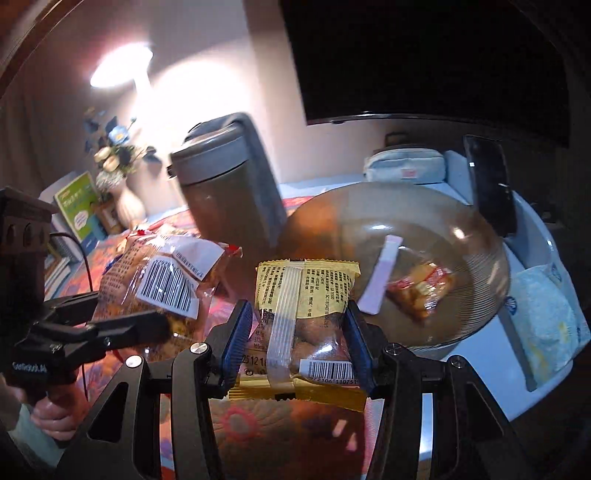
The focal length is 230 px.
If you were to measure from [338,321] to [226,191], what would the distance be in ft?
0.443

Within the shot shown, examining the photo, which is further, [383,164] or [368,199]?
[383,164]

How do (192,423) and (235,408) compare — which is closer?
(192,423)

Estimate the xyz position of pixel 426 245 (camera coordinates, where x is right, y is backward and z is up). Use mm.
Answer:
(190, -286, 2)

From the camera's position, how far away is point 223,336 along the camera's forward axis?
82 mm

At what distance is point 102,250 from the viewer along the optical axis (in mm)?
511

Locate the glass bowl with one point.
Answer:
(461,235)

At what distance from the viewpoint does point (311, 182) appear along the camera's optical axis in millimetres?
552

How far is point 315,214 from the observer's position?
1.017ft

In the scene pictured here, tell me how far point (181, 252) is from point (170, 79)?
1.823 ft

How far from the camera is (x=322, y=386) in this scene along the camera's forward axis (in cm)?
7.8

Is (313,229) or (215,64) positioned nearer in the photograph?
(313,229)

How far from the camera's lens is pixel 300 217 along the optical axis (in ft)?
0.954

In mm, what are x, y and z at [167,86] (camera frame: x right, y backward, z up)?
(-323, -404, 410)

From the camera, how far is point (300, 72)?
32.6cm

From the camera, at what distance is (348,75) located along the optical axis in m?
0.322

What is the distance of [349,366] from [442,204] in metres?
0.297

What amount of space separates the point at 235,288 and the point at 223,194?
0.351ft
